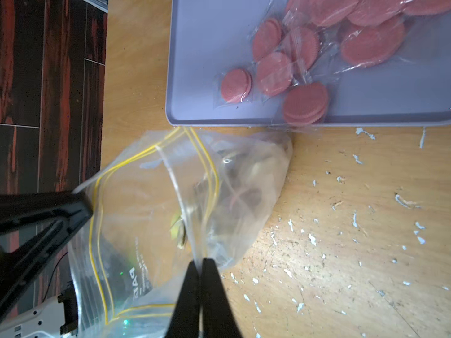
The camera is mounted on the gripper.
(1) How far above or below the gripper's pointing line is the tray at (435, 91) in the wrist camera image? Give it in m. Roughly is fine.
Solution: 0.06 metres up
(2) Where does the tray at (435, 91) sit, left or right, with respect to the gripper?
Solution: right
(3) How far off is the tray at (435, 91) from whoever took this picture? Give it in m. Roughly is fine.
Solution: 0.16 metres
